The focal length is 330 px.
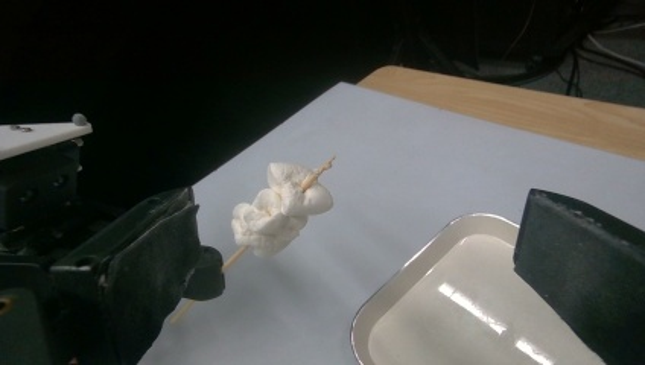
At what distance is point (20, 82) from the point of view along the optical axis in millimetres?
730

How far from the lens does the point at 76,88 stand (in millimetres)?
782

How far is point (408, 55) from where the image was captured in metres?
1.391

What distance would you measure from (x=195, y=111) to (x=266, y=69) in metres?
0.247

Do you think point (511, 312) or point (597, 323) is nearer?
point (597, 323)

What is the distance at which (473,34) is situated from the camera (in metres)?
1.251

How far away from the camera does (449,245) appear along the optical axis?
26.3 centimetres

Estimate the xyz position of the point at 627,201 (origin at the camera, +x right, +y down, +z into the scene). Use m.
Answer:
(0.230, 0.015, 0.247)

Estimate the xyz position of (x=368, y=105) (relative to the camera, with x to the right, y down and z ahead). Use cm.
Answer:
(6.6, -10.8, 46.8)

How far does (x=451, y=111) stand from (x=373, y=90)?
13.9cm

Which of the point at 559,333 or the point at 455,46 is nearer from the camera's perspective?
the point at 559,333

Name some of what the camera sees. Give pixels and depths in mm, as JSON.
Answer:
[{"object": "tray", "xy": [425, 320], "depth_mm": 233}, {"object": "marshmallows", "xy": [282, 209], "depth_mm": 145}]

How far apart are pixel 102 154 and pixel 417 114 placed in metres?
0.806

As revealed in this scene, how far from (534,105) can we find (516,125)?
43 millimetres

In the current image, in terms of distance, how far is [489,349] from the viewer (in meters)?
0.207

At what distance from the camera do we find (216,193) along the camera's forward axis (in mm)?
435

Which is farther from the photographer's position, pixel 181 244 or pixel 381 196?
pixel 381 196

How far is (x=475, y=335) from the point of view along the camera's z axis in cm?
21.5
